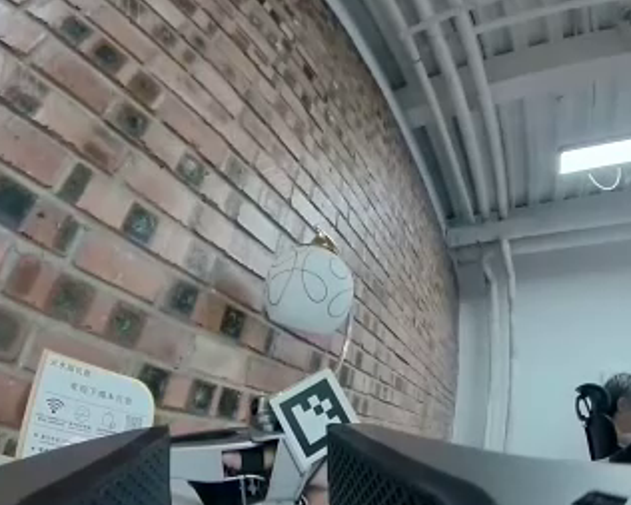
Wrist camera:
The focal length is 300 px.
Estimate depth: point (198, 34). Around 459mm.
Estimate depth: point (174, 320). Around 355mm.
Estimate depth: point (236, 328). Around 447mm.
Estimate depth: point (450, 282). Around 2604mm.
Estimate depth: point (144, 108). Around 354mm.
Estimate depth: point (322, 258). Around 414mm.
